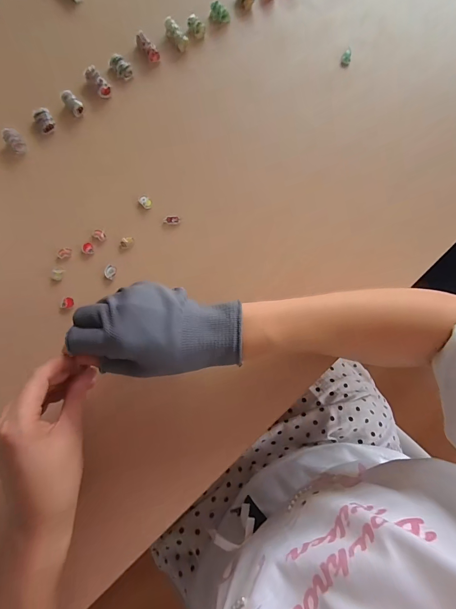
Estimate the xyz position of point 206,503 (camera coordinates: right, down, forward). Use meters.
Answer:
(-0.030, 0.282, 0.454)

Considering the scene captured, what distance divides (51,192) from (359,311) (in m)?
0.350

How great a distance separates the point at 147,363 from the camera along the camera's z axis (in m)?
0.259

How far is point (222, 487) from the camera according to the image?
469mm

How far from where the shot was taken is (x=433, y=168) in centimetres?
38.8

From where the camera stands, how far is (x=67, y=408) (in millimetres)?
268

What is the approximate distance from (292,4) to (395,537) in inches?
22.79

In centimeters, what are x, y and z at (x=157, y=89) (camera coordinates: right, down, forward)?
(-8.6, -26.2, 39.0)

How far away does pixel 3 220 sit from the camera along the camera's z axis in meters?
0.353

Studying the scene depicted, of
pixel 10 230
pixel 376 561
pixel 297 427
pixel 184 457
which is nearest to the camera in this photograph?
pixel 376 561

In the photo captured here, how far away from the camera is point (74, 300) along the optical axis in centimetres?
33.7

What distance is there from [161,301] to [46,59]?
1.200ft

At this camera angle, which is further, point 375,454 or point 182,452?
point 375,454

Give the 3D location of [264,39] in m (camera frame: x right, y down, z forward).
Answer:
(0.047, -0.335, 0.406)

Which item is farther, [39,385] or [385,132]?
[385,132]

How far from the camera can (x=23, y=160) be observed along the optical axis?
1.204 ft

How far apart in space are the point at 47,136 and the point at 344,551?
0.492m

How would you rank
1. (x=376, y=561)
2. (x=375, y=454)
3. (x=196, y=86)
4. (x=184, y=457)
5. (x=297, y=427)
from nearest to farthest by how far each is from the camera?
(x=376, y=561), (x=184, y=457), (x=196, y=86), (x=375, y=454), (x=297, y=427)

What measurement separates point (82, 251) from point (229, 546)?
35.5cm

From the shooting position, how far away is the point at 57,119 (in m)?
0.376

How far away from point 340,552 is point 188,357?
17.6 centimetres

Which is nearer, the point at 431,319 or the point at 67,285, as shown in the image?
the point at 431,319

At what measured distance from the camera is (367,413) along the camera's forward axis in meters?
0.489
